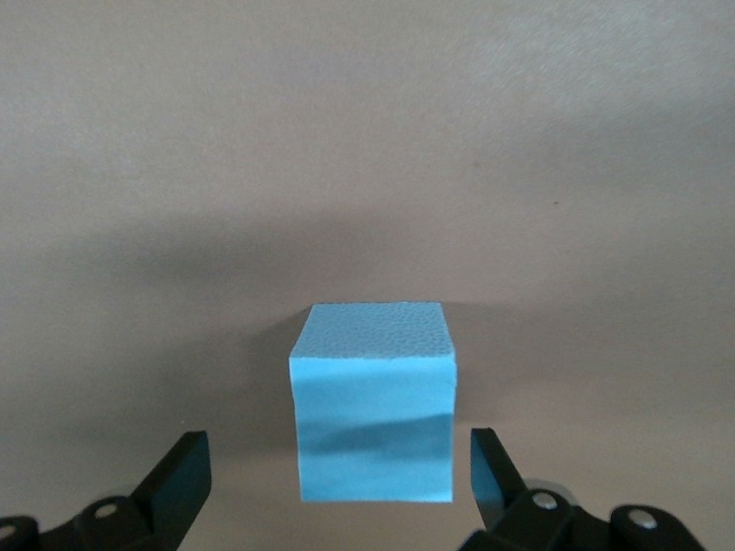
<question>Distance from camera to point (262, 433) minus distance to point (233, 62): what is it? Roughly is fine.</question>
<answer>5 cm</answer>
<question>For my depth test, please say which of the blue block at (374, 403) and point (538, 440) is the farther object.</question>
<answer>point (538, 440)</answer>
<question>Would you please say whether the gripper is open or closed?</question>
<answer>It is open.</answer>
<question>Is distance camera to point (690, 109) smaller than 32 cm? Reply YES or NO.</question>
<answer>YES</answer>
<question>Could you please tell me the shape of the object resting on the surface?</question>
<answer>It is shaped like a cube.</answer>
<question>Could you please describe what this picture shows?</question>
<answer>A light blue foam-like cube sits on a plain greyish-beige surface, with the two black fingers of a gripper reaching in from the bottom corners.</answer>
